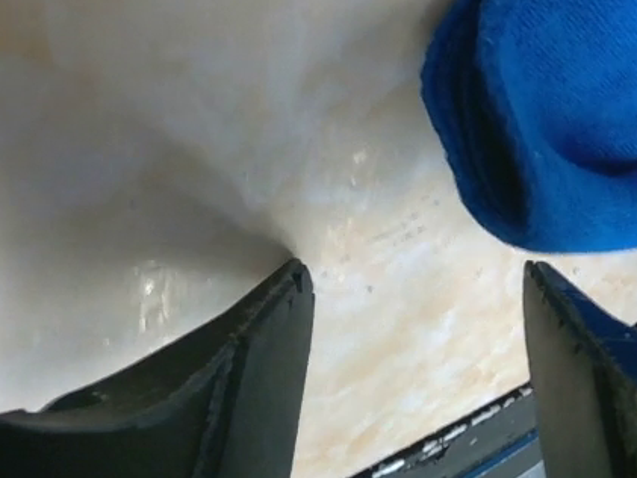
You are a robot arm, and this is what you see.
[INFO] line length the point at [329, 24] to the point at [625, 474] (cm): 8.1
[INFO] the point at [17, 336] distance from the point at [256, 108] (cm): 5.8
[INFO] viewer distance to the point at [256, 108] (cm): 11.5
